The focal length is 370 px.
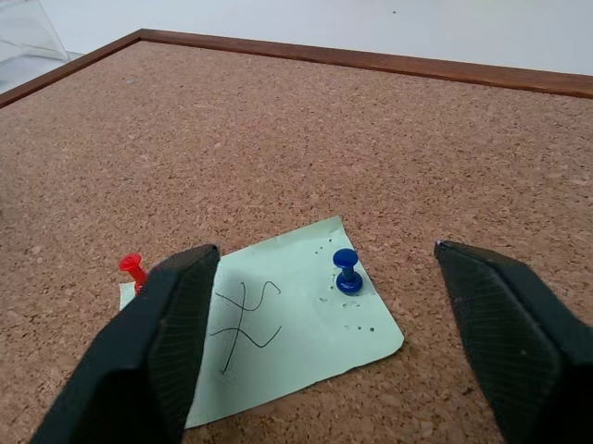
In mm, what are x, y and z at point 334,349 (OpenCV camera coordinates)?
(12, 33, 95)

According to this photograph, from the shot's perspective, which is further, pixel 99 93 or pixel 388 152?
pixel 99 93

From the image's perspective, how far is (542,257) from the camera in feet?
0.348

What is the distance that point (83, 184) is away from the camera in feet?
0.546

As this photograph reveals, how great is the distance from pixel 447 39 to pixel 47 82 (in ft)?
0.927

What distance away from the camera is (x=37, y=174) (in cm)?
17.9

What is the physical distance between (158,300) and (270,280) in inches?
1.83

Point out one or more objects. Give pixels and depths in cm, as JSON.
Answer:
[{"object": "green note", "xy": [279, 324], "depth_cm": 10.2}, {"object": "red pushpin", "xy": [132, 268], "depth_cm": 10.9}, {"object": "blue pushpin", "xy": [347, 270], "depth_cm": 10.2}]

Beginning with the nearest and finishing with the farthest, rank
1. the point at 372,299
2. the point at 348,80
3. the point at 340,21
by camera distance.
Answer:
the point at 372,299, the point at 348,80, the point at 340,21

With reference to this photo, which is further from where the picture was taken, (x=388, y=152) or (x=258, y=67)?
(x=258, y=67)

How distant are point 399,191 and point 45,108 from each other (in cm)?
23.1

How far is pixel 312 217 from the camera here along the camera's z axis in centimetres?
13.1

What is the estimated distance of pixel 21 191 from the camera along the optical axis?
170mm

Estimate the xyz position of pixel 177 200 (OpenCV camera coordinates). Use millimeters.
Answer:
(-45, -9, 149)

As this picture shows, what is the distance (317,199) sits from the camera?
137 millimetres

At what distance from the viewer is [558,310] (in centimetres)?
6.5

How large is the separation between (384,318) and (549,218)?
2.62 inches

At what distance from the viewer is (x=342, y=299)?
0.105m
